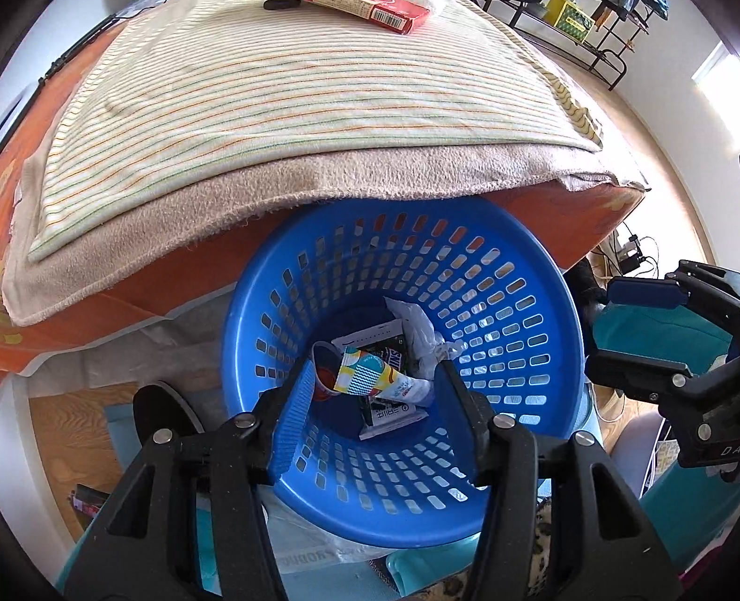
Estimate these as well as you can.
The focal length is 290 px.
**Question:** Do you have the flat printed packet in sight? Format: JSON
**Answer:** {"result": true}

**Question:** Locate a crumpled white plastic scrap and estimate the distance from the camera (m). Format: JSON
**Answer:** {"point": [421, 334], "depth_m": 0.347}

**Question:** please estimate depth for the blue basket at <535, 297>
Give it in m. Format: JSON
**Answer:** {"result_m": 0.219}

